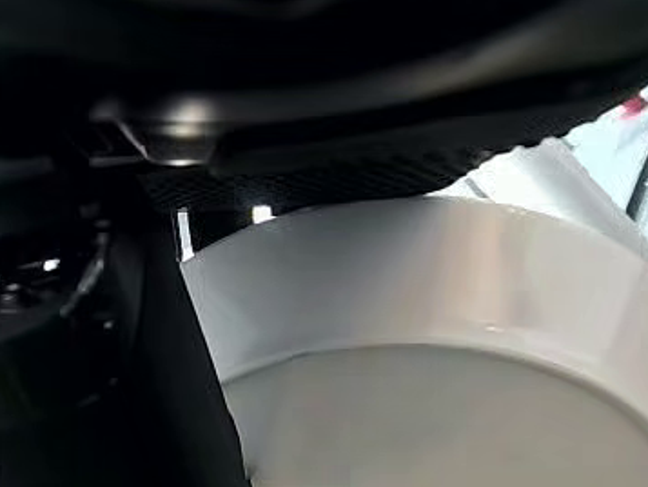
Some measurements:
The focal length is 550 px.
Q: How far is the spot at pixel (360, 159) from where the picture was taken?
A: The camera is 7.5 cm from the spot at pixel (360, 159).
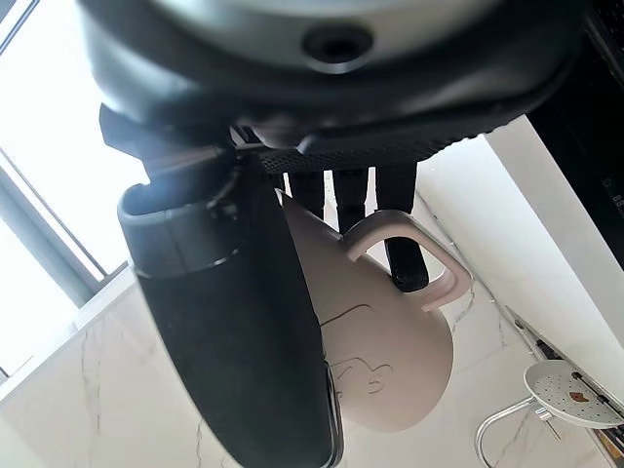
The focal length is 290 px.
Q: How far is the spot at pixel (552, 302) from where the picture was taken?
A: The camera is 39.6 cm from the spot at pixel (552, 302).
